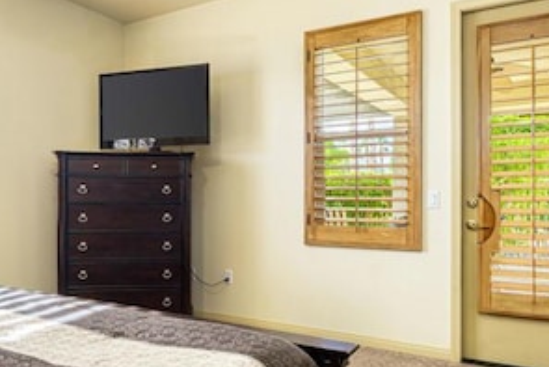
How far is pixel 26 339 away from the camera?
1.34m

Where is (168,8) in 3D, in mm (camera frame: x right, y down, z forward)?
(-933, -1496, 4525)

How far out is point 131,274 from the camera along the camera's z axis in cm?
374

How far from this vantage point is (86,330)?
4.76 feet

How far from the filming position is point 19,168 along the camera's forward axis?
3.81 meters

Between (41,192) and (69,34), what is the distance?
1337 mm

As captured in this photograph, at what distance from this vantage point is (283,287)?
4032 mm

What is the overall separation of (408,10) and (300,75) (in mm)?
866

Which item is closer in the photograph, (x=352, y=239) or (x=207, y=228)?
(x=352, y=239)

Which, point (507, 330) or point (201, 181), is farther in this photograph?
point (201, 181)

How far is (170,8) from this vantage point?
4.53 meters

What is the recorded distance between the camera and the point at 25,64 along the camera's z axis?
3878 mm

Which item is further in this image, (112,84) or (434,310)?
(112,84)

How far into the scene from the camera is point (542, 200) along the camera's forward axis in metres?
3.18

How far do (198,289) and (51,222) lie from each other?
4.41ft

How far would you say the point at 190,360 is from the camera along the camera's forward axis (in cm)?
119

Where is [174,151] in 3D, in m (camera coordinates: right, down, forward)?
(-0.82, -0.25, 4.14)

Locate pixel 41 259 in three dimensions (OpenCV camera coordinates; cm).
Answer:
(-185, 61, 396)

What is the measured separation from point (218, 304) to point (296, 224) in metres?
1.02

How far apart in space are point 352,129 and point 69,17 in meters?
2.49

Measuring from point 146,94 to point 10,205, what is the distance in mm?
1337
